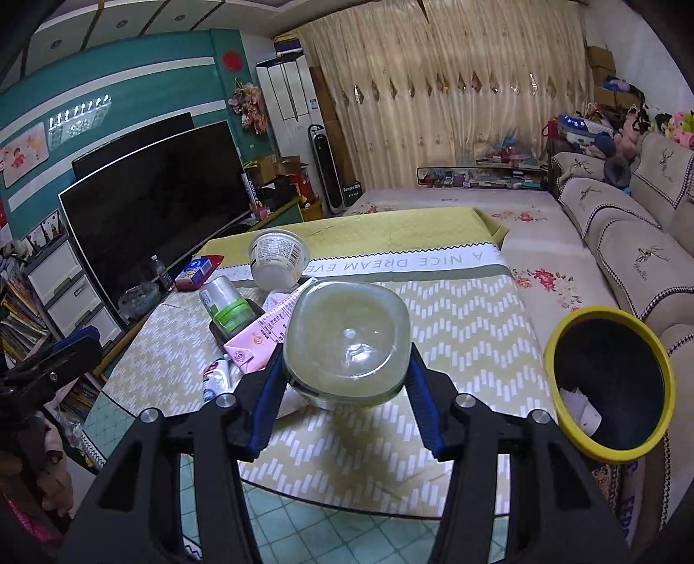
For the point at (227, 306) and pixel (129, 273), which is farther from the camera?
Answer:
Pixel (129, 273).
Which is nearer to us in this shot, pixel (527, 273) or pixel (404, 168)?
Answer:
Pixel (527, 273).
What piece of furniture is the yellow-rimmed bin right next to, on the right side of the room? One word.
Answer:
Sofa
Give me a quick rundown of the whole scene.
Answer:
It's a lived-in room seen from a gripper camera, with the black and blue jaws around a translucent container above a patterned tablecloth. More empty containers and packaging are piled on the table behind it. A big dark TV stands on the left, beige curtains hang at the back, and a sofa and a yellow-rimmed bin are on the right.
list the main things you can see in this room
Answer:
A cloth-covered table with empty containers and packaging, a large TV, a sofa with plush toys, a yellow-rimmed bin, curtains and some shelves and drawers.
